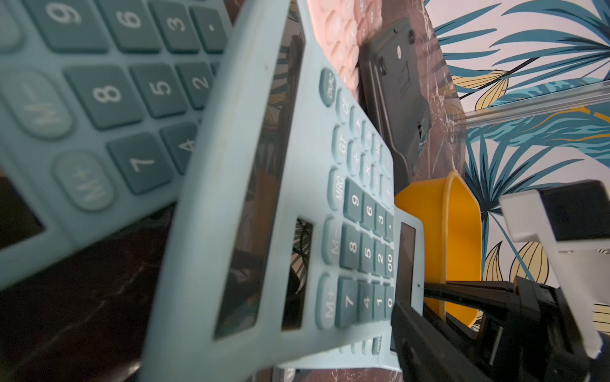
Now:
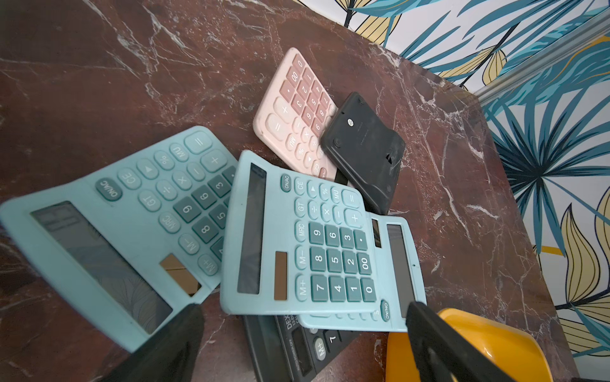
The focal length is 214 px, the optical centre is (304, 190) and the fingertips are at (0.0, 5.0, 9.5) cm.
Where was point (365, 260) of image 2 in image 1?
[391, 258]
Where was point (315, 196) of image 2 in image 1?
[357, 137]
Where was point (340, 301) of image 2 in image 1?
[364, 322]
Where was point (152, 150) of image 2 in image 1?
out of view
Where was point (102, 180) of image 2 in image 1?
out of view
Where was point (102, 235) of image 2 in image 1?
out of view
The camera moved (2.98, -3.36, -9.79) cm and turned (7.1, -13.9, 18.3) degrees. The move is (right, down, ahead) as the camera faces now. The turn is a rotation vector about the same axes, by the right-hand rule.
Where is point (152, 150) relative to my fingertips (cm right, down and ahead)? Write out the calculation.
Same point in image 1: out of view, so can't triangulate
Depth ≈ 18.2 cm
Right of the camera ≈ -13.0 cm
Down from the camera ≈ -3.2 cm
Offset = (right, down, depth) - fingertips = (-13.0, -3.2, 18.2) - (0.0, 5.0, 9.5) = (-13.0, -8.2, 8.7) cm
Between the fingers? no
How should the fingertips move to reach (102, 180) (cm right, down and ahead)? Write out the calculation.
Same point in image 1: out of view, so can't triangulate
Depth ≈ 15.4 cm
Right of the camera = (x - centre x) · depth / focal length = (102 - 304) · 15.4 / 214 = -14.5 cm
Down from the camera = (y - centre y) · depth / focal length = (180 - 190) · 15.4 / 214 = -0.7 cm
Offset = (right, down, depth) - fingertips = (-14.5, -0.7, 15.4) - (0.0, 5.0, 9.5) = (-14.5, -5.7, 5.9) cm
Between the fingers? no
